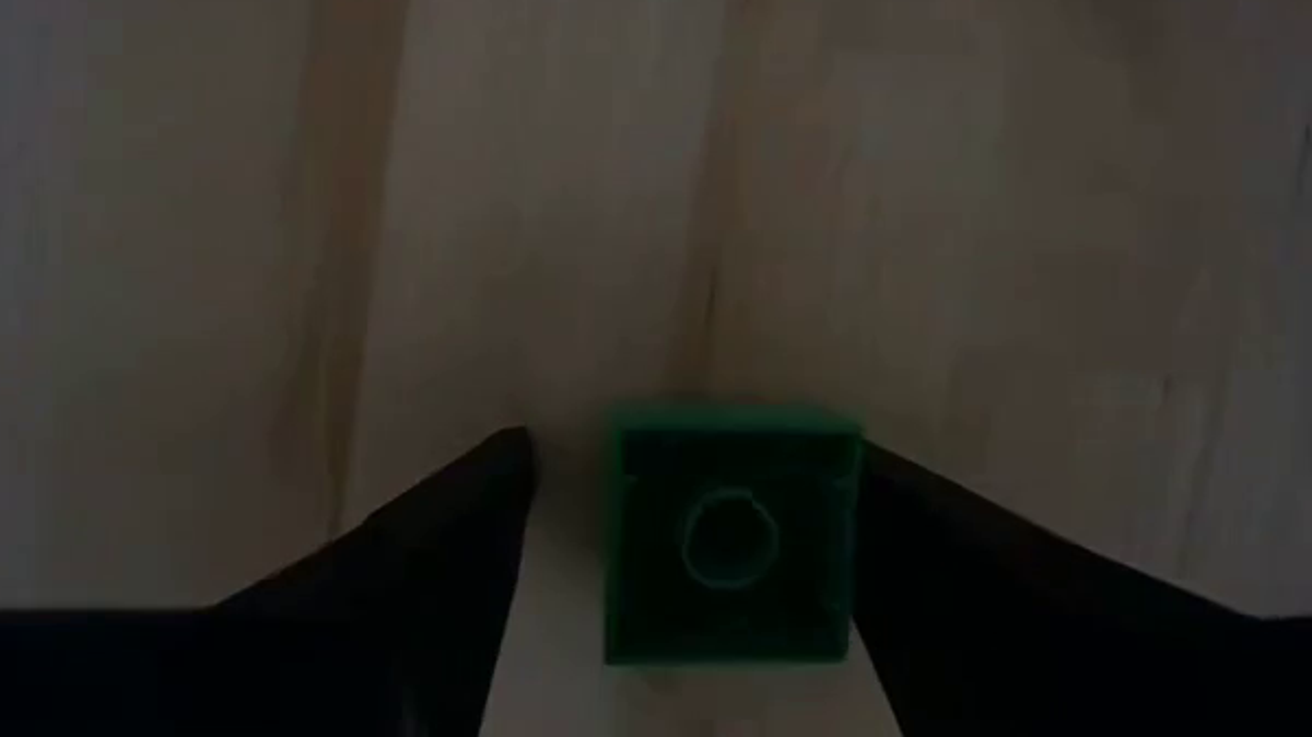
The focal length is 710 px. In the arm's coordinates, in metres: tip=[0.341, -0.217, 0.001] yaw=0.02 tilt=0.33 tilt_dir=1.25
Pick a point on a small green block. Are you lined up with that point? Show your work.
Small green block: at (733, 534)
Spot straight below the gripper: (682, 473)
Offset right in the image ≈ 0.002 m
Offset up in the image ≈ -0.002 m
Image right, in the arm's axes = (cos(yaw), sin(yaw)) = (cos(0.02), sin(0.02)) = (1.000, 0.020)
Image up, in the arm's axes = (-sin(yaw), cos(yaw)) = (-0.020, 1.000)
Move = offset right * image right + offset up * image up = 0.002 * (1.000, 0.020) + (-0.002) * (-0.020, 1.000) = (0.002, -0.002) m
Target = tip + move = (0.341, -0.217) + (0.002, -0.002) = (0.343, -0.219) m
Length of the move = sqrt(0.002^2 + (-0.002)^2) = 0.003 m
Lined up (within 0.02 m)? 0.003 < 0.02, so yes
